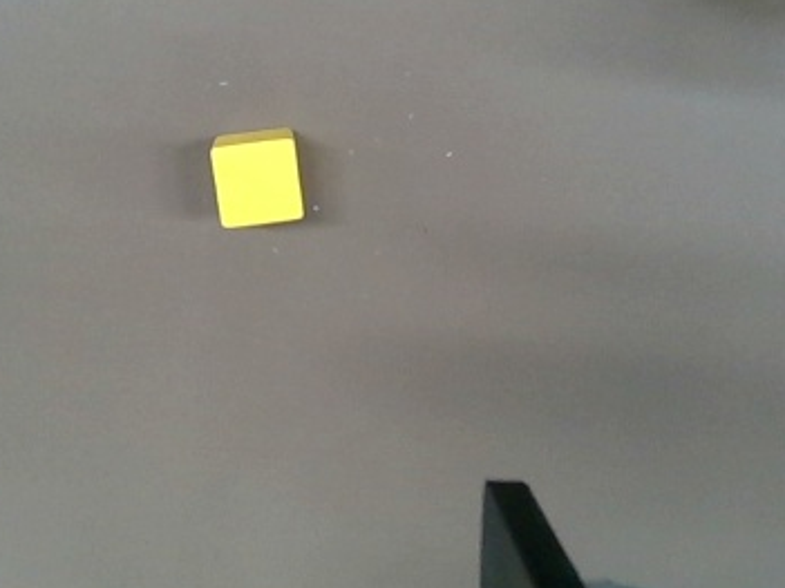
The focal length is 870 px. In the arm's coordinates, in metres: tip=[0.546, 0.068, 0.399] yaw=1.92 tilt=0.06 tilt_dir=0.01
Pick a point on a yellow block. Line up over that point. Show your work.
Yellow block: pixel (256, 162)
Spot straight below the gripper: (282, 182)
Offset right in the picture ≈ -0.016 m
Offset up in the picture ≈ 0.012 m
Picture right, in the arm's axes = (cos(yaw), sin(yaw)) = (cos(1.92), sin(1.92)) = (-0.342, 0.940)
Picture up, in the arm's axes = (-sin(yaw), cos(yaw)) = (-0.940, -0.342)
Move = offset right × picture right + offset up × picture up = -0.016 × (-0.342, 0.940) + 0.012 × (-0.940, -0.342) = (-0.006, -0.019) m
Target = tip + move = (0.546, 0.068) + (-0.006, -0.019) = (0.540, 0.049) m
Distance to move = √((-0.006)² + (-0.019)²) = 0.01992 m
Lined up to begin with (within 0.02 m)? 0.01992 < 0.02, so yes
